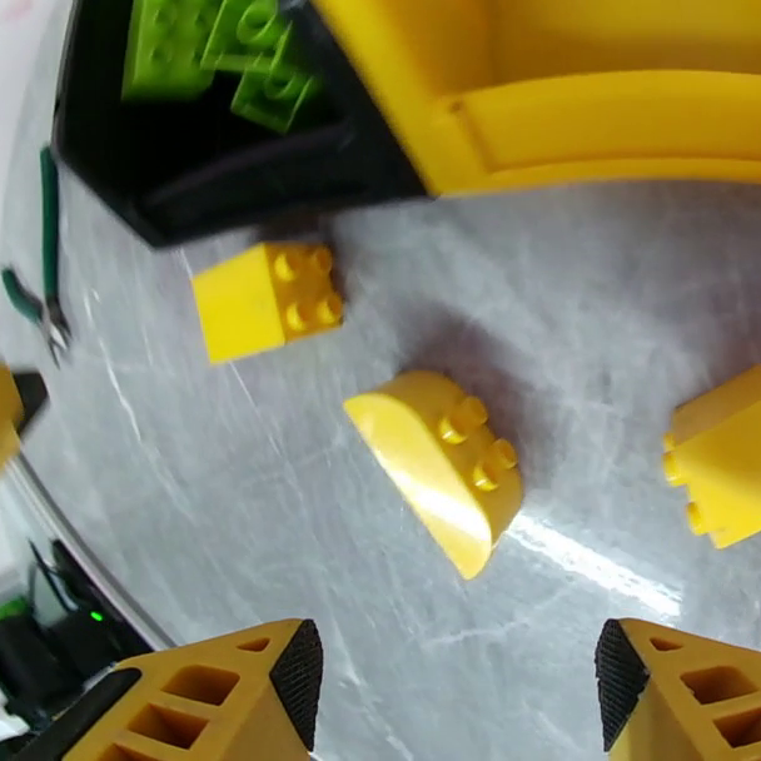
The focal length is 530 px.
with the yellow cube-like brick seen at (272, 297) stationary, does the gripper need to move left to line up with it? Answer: yes
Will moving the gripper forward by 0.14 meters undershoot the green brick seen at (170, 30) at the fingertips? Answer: no
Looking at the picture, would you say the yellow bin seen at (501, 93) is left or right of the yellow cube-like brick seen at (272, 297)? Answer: right
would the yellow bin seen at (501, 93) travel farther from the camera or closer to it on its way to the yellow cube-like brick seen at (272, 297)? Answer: farther
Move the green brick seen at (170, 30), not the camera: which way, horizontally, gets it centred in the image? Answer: right
